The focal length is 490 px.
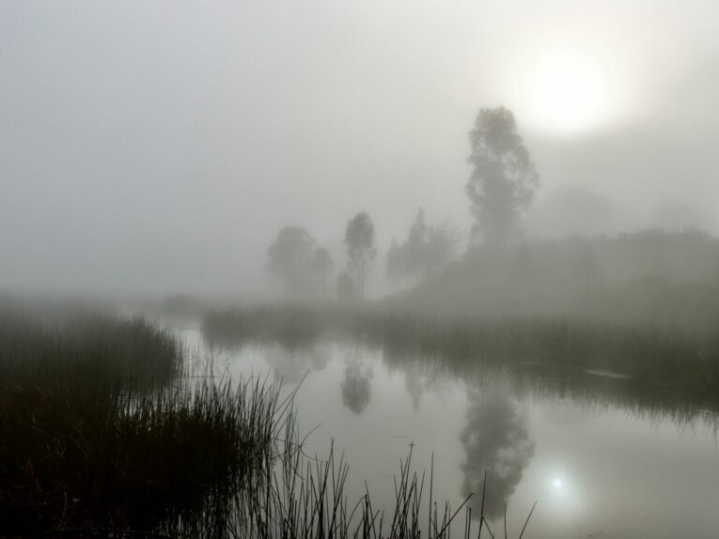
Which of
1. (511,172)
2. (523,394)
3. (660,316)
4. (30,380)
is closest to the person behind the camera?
(30,380)

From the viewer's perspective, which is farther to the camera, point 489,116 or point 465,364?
point 489,116

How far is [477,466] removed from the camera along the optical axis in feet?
18.9

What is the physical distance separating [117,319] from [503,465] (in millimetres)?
12688

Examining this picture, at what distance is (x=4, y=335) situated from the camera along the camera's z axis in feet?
31.5

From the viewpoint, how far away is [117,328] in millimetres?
11902

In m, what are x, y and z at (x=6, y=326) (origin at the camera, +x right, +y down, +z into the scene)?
(-8.10, 1.30, 10.77)

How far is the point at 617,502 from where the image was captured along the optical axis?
483 centimetres

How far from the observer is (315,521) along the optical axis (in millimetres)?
3878

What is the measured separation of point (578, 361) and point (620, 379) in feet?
5.41

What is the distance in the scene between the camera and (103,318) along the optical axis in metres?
14.3

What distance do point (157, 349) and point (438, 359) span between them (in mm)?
7037

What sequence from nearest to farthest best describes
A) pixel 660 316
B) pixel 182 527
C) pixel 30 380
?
pixel 182 527 → pixel 30 380 → pixel 660 316

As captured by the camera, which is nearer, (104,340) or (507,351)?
(104,340)

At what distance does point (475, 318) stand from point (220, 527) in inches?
668

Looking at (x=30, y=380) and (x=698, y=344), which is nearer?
(x=30, y=380)

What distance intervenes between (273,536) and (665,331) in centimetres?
1346

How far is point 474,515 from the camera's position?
4.34m

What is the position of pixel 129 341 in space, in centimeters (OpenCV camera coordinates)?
(-500, 156, 1037)

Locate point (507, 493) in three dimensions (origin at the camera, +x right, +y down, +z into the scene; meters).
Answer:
(1.47, 2.23, 4.98)

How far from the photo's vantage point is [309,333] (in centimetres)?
1940

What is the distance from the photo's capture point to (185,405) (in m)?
5.03

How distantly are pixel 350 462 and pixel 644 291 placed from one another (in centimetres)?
2034
